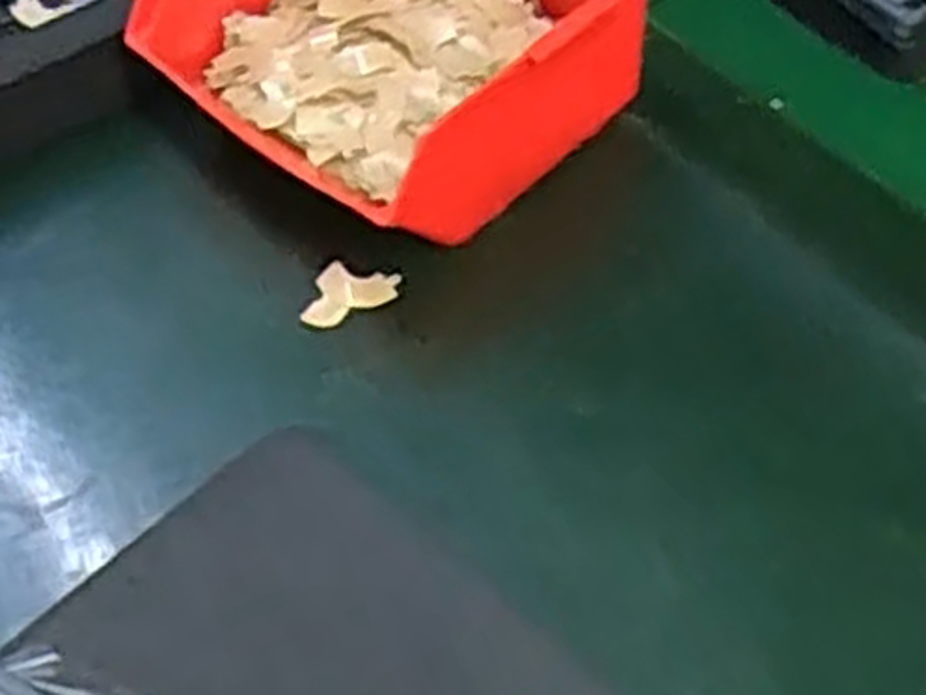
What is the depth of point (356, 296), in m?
0.398
